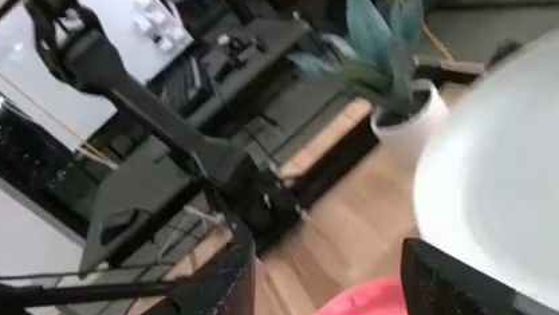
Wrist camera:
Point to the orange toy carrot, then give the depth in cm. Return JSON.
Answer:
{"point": null, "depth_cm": null}
Please tell me the depth of the potted plant as seen from the camera. In cm, please. Return JSON.
Answer:
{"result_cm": 54.0}
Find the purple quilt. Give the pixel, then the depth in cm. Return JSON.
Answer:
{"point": null, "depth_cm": null}
